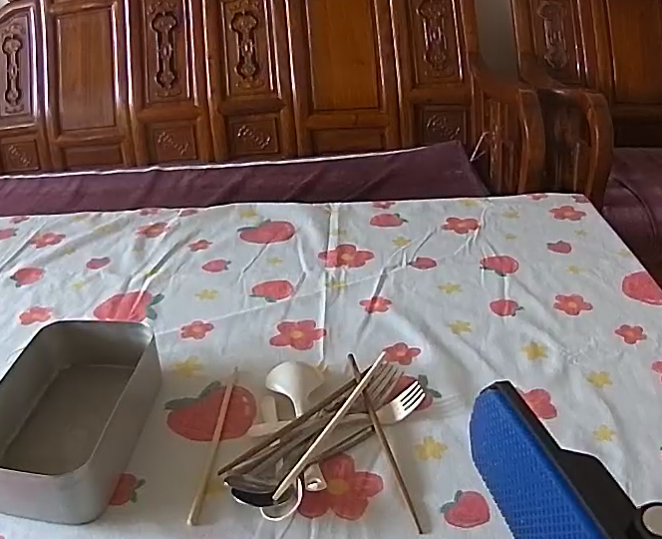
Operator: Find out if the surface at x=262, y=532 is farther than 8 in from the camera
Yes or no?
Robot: yes
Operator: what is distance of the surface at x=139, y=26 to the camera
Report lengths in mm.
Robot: 1502 mm or so.
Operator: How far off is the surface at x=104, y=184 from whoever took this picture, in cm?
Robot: Roughly 144.5 cm.
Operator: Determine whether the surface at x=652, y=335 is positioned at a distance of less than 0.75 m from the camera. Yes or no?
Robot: yes
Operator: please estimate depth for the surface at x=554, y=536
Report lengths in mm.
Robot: Roughly 89 mm.
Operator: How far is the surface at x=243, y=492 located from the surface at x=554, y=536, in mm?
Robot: Roughly 361 mm in a straight line.
